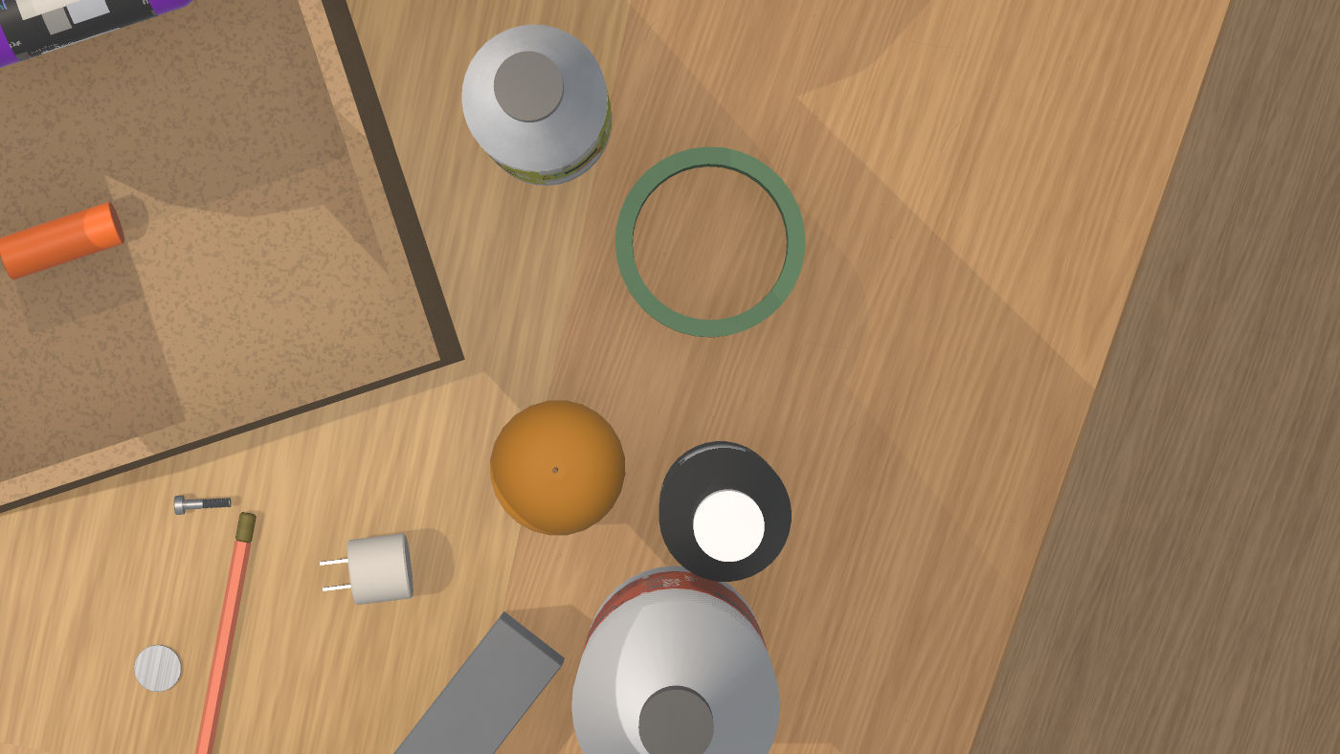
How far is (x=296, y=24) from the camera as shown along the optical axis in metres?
1.589

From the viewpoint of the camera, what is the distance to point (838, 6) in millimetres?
1592

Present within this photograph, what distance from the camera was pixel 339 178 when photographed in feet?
5.215

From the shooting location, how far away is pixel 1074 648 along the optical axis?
236.1 cm

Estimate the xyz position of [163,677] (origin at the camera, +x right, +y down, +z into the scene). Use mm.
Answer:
(-250, 148, 1592)

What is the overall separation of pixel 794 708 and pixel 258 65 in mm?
413

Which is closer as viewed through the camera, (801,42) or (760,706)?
(760,706)

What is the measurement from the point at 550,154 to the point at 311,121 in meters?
0.192

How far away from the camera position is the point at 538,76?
1394mm

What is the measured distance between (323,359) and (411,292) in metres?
0.179

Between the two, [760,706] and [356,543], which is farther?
[356,543]

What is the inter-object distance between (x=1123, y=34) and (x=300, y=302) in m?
0.427

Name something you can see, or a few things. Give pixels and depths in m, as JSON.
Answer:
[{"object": "bolt", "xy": [198, 503], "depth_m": 1.586}]

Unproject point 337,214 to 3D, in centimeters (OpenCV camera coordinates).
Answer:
(-16.4, -8.0, 159.0)

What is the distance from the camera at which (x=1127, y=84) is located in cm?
159.3

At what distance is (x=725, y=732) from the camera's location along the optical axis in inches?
51.92

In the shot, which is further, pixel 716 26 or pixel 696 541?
pixel 716 26

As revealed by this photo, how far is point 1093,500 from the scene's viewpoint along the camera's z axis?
2.361 metres
